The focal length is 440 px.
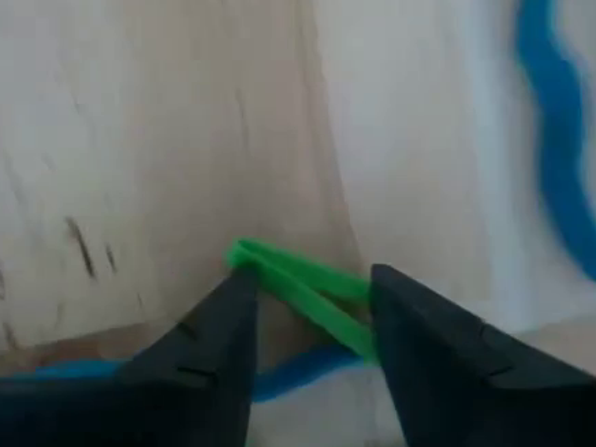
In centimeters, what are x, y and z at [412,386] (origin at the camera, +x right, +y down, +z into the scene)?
(2.1, 3.0, 8.3)

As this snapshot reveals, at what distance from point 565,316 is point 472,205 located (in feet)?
0.148

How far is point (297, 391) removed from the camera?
11.7 centimetres

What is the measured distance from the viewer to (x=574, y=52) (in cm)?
12.8

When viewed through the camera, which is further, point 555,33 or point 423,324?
point 555,33

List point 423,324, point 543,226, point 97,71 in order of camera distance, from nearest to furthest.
point 423,324 < point 97,71 < point 543,226

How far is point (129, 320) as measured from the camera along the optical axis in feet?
0.352

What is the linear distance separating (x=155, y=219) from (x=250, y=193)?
25mm

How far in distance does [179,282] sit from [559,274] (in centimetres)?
10.8

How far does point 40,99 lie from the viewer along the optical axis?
0.100 meters

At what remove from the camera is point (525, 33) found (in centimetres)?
12.3

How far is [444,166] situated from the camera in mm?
123

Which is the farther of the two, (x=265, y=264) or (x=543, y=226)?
(x=543, y=226)

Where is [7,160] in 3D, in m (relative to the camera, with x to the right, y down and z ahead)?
(-0.068, -0.015, 0.099)

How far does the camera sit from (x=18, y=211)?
3.95 inches

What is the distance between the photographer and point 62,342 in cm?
10.4

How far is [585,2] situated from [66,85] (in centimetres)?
14.2
